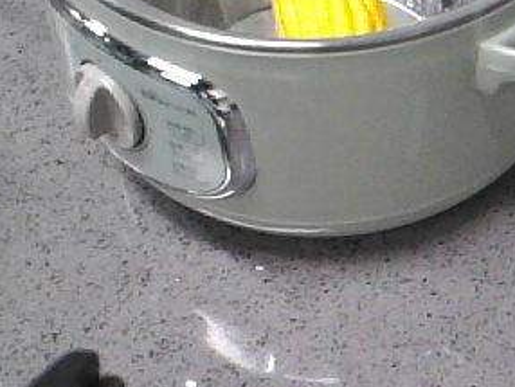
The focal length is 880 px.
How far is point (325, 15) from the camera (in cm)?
38.5
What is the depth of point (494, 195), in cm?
43.7
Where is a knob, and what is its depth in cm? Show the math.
Location: (107, 114)
Edges: (74, 80), (138, 144)
Size in pixels = √((138 - 74)² + (144 - 80)²) = 91 px
True size ≈ 3.8 cm
Distance = focal length · true size / size in pixels = 880 · 3.8 / 91 = 36.7 cm
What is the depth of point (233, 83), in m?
0.325
